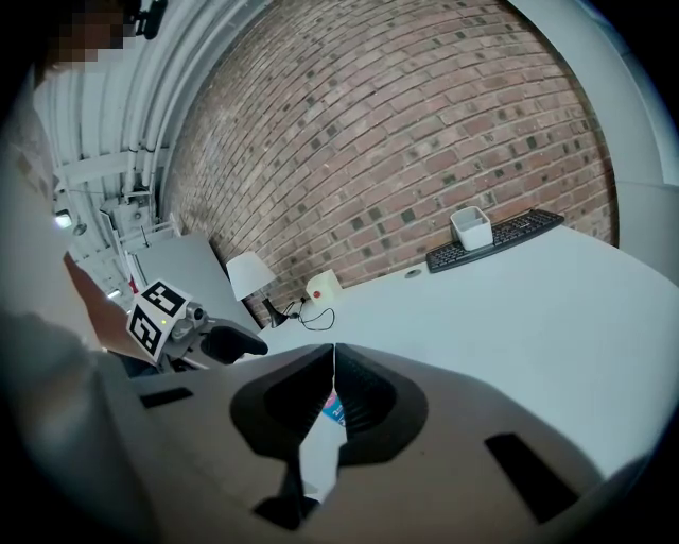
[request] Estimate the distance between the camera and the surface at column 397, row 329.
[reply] The camera is 31.0 cm from the surface at column 397, row 329.
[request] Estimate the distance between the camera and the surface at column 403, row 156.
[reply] Depth: 44.5 cm.
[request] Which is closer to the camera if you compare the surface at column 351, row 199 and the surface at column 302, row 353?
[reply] The surface at column 302, row 353, it seems.
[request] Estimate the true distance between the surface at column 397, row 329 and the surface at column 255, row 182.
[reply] I get 86.7 cm.
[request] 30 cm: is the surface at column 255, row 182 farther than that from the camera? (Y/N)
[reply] Y.
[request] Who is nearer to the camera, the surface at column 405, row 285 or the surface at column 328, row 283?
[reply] Looks like the surface at column 405, row 285.
